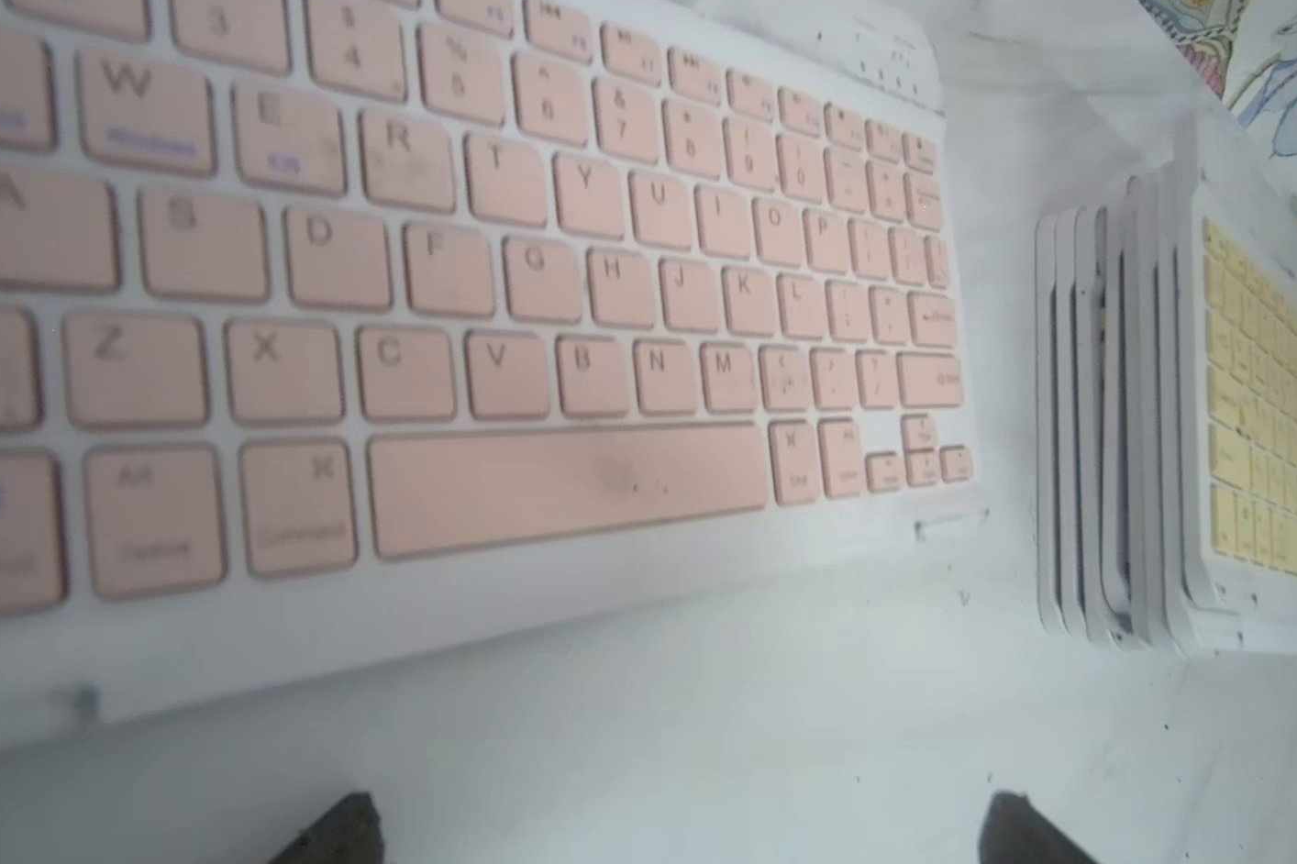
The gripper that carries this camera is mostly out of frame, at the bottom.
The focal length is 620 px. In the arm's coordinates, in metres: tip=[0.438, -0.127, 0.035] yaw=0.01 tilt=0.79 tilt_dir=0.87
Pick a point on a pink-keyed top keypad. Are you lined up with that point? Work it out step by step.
Pink-keyed top keypad: at (315, 193)
Where the gripper would land if lowered vertically: (601, 776)
Gap right in the image ≈ -0.053 m
Gap up in the image ≈ 0.096 m
Image right, in the arm's axes = (cos(yaw), sin(yaw)) = (cos(0.01), sin(0.01)) = (1.000, 0.010)
Image up, in the arm's axes = (-sin(yaw), cos(yaw)) = (-0.010, 1.000)
Move = gap right × image right + gap up × image up = -0.053 × (1.000, 0.010) + 0.096 × (-0.010, 1.000) = (-0.054, 0.095) m
Goal = tip + move = (0.438, -0.127) + (-0.054, 0.095) = (0.384, -0.032) m
Length of the move = √((-0.054)² + 0.095²) = 0.109 m
Lined up (within 0.02 m)? 0.109 ≥ 0.02, so no
